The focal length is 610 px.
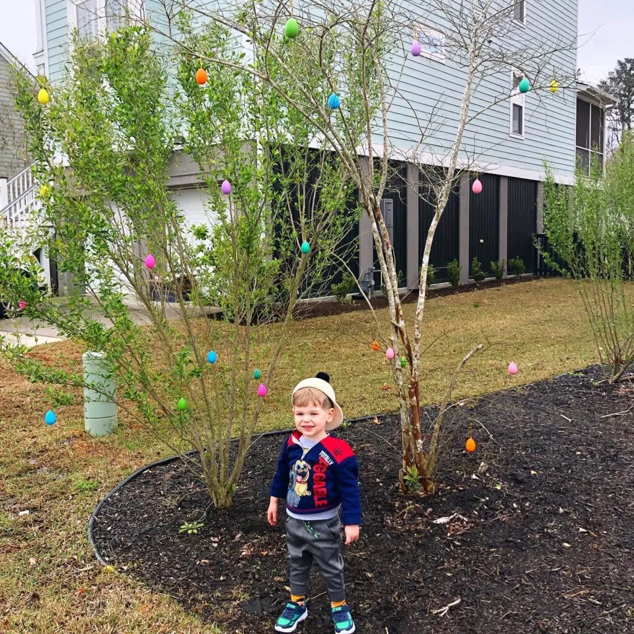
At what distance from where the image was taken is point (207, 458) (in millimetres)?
3822

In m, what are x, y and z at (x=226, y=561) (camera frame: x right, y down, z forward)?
(-0.45, 1.20, 2.99)

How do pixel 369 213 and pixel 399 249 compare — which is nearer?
pixel 369 213

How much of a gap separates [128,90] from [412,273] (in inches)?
438

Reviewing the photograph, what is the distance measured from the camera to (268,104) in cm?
353

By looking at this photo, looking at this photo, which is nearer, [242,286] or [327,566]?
[327,566]

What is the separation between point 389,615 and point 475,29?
3.14 m

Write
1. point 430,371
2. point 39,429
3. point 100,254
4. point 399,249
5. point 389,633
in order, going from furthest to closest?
point 399,249
point 430,371
point 39,429
point 100,254
point 389,633

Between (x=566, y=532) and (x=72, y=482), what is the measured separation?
3090mm

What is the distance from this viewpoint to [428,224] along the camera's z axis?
14234mm

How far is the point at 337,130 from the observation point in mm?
4980

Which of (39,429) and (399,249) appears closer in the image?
(39,429)

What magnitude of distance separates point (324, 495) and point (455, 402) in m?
3.28

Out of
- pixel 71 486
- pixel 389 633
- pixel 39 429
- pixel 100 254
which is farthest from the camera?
pixel 39 429

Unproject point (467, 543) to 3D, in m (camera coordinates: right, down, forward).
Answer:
(0.76, 1.14, 3.05)

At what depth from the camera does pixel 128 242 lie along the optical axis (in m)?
3.31

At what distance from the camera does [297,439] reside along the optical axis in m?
2.56

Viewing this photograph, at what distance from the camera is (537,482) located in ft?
12.0

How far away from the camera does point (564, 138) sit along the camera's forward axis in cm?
1886

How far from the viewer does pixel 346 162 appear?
3.10m

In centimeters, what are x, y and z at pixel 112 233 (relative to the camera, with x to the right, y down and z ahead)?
(-106, -43, 315)

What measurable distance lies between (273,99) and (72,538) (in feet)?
8.83

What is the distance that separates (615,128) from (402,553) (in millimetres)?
31670
